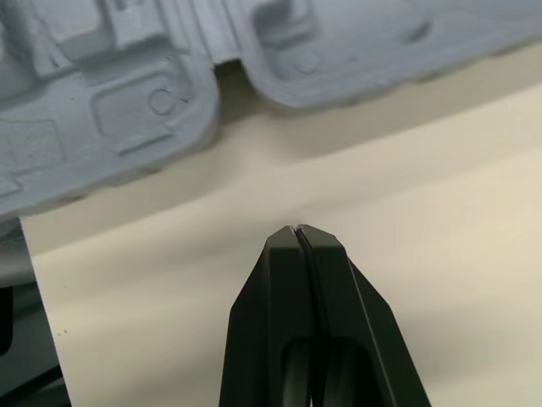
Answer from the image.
Q1. How much farther away does the surface at [381, 192] sit than the surface at [205, 102]?
A1. Around 0.023 m.

Q2. Estimate the distance that separates the surface at [456, 64] and the surface at [55, 278].
A2. Around 0.139 m.

Q3. is the surface at [55, 278] further away than 0.3 m from cam
A3. No.

Q4. Estimate depth: the surface at [192, 125].
A4. Around 0.086 m.

